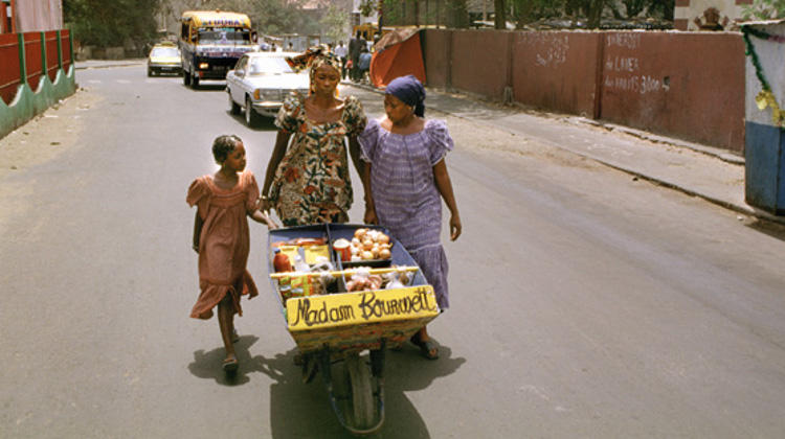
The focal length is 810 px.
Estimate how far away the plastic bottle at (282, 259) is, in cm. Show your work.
Edge pixels: (280, 250), (280, 272)
Physical size ≈ 11.2 cm
Size in pixels = 272 − 250 = 22 px
Depth = focal length × physical size ÷ size in pixels = 810 × 11.2 ÷ 22 = 412.4 cm
